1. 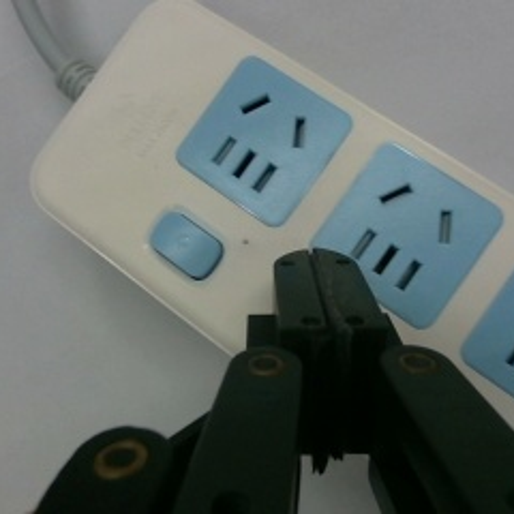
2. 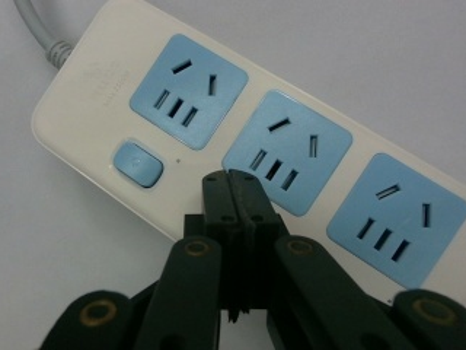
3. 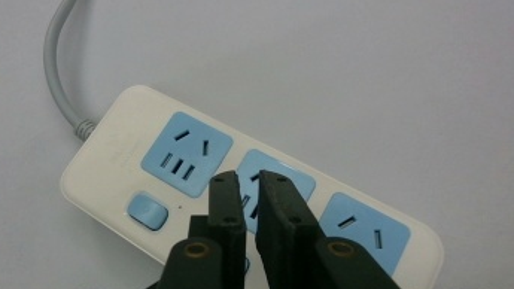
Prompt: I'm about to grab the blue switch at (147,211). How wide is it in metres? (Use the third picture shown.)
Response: 0.012 m

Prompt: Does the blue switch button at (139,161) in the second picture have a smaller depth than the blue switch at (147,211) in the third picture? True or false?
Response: true

